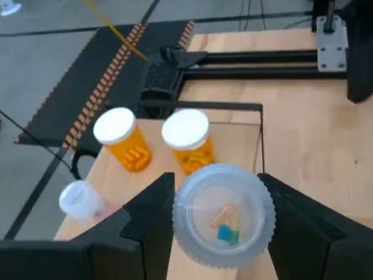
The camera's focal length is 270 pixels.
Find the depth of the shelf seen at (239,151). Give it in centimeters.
I'd estimate 30.2cm.
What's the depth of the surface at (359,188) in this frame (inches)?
15.2in or so.
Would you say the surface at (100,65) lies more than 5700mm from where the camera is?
No
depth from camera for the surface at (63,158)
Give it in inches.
68.6in, roughly.
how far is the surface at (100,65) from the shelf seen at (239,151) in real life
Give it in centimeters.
Around 222.8cm.
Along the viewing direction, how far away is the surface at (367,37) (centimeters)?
18.9cm or so.
